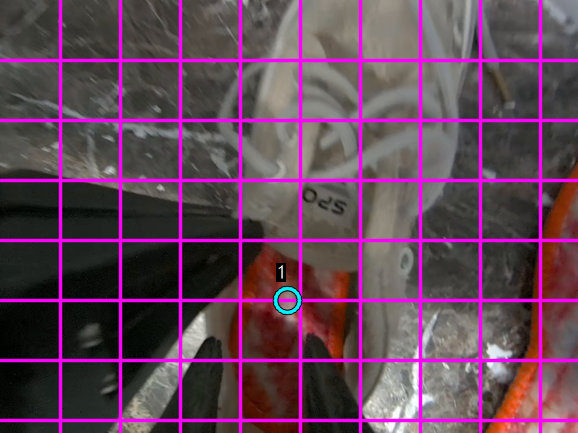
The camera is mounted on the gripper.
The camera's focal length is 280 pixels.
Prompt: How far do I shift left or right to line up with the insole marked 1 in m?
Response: right by 0.013 m

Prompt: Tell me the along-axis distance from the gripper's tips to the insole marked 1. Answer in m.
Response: 0.036 m

